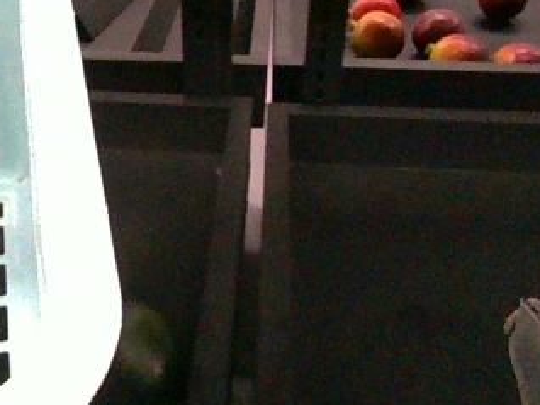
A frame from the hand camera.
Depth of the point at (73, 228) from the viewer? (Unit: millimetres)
172
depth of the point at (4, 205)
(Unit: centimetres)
39
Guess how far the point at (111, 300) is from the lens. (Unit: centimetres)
16
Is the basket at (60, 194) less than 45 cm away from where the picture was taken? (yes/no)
yes
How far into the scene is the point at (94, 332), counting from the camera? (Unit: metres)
0.15
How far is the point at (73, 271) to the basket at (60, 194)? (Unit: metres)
0.03
